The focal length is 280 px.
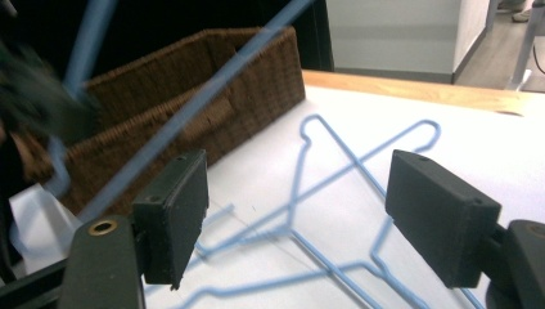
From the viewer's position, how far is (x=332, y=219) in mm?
280

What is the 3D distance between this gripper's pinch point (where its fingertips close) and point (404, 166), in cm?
4.1

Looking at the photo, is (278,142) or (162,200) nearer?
(162,200)

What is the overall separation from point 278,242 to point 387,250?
0.10 metres

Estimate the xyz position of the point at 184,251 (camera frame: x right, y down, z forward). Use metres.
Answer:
(-0.024, 0.027, 0.077)

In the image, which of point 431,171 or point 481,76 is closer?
point 431,171

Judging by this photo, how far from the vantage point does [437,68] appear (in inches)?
60.25

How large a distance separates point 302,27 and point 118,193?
1464 millimetres

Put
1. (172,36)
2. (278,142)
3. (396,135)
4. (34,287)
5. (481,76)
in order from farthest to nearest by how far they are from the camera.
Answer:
(481,76) > (172,36) > (278,142) > (396,135) > (34,287)

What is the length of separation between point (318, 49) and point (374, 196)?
147.7cm

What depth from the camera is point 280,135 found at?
1.380 feet

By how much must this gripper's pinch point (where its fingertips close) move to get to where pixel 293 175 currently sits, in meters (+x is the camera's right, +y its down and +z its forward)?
(0.018, 0.020, 0.231)

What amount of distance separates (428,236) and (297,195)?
9.44 inches

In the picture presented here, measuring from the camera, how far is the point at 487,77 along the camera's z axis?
1475 mm

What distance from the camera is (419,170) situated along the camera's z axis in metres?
0.08

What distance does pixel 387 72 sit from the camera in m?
1.72

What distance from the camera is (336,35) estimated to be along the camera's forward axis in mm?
1807

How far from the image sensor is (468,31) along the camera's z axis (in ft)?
4.94

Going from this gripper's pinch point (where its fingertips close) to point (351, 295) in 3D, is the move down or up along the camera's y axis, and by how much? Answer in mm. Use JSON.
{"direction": "down", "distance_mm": 104}

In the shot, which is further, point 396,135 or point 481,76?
point 481,76

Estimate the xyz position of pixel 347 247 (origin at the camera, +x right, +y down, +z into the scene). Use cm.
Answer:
(6.8, 8.4, 25.0)

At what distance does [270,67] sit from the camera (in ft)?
1.36

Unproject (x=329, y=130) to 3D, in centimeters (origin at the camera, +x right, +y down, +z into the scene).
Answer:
(8.2, -3.3, 39.9)

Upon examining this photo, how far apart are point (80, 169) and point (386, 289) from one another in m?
0.30

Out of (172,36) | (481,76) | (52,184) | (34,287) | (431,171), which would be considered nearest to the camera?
(34,287)

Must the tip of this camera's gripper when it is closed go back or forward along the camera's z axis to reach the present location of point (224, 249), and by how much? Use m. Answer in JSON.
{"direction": "forward", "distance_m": 0.170}

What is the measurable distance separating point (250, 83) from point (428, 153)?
246 millimetres
